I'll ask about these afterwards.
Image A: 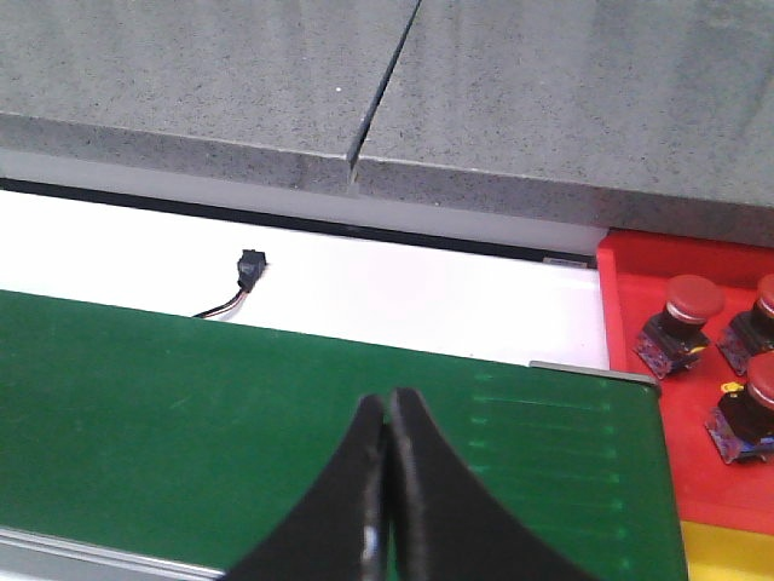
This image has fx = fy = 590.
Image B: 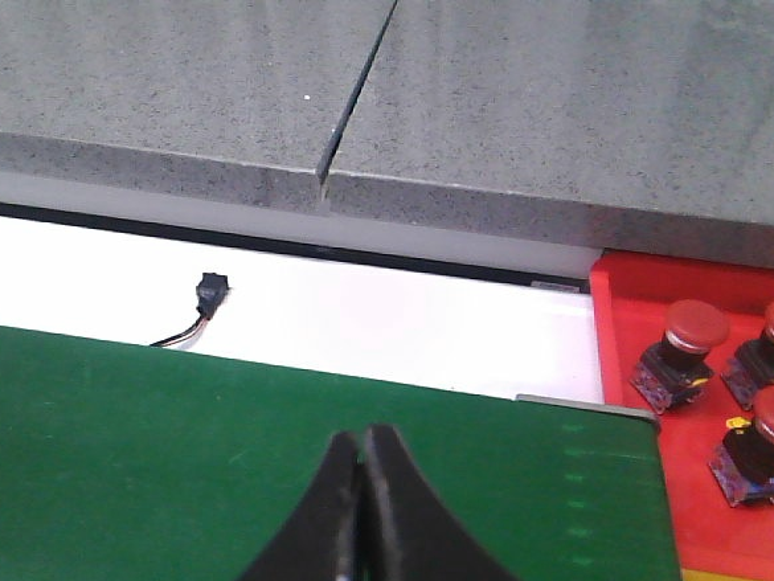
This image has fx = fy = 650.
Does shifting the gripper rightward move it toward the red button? yep
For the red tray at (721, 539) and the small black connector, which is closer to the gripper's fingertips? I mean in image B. red tray
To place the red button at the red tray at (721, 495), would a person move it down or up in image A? down
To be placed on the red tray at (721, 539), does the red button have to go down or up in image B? down
